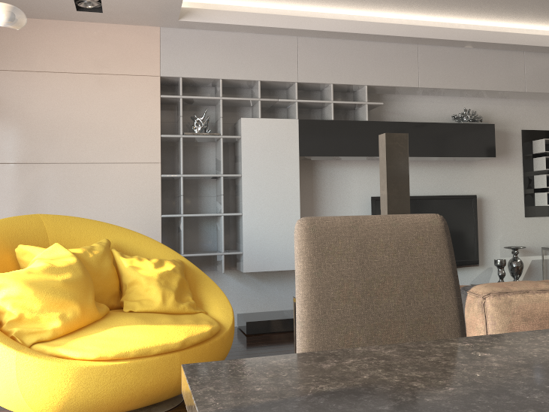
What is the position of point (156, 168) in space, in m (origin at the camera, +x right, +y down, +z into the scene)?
(-0.93, -0.30, 5.42)

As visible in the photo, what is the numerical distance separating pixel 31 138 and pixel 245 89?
1.78 m

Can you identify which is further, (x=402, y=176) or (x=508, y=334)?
(x=402, y=176)

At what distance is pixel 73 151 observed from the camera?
5301 millimetres

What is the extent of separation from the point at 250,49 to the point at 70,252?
8.53 feet

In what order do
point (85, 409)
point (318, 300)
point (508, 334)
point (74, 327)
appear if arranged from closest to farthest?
1. point (508, 334)
2. point (318, 300)
3. point (85, 409)
4. point (74, 327)

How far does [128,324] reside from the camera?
11.3 ft

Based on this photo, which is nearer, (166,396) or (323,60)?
(166,396)

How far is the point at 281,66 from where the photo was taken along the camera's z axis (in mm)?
5637

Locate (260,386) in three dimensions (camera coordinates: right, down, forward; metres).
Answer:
(-0.02, 0.22, 0.84)

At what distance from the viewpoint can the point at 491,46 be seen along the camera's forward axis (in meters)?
5.95

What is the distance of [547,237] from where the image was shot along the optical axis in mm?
6575

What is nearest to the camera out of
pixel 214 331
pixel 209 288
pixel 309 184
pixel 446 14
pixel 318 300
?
pixel 318 300

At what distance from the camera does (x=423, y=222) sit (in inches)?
59.1

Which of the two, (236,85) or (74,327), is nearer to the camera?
(74,327)

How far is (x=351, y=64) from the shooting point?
5.77 metres

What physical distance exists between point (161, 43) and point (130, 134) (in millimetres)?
778

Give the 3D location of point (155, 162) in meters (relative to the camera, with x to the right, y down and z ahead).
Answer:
(-0.94, -0.35, 5.42)

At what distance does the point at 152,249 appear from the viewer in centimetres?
429

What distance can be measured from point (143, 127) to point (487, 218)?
3401 millimetres

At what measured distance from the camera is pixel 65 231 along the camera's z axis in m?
4.07

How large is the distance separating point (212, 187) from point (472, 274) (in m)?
2.67

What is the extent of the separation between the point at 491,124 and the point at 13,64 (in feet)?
13.4
